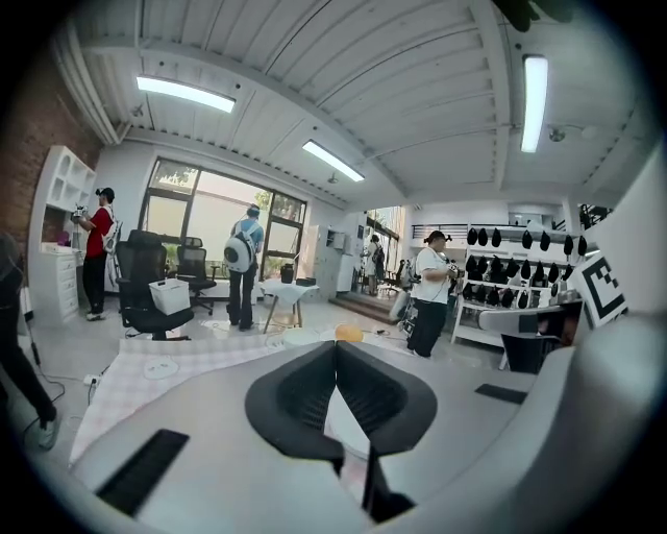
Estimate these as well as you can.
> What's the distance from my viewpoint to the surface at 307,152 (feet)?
8.1 ft.
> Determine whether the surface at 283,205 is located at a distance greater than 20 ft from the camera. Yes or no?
No.
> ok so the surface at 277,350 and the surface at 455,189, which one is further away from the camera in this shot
The surface at 455,189.
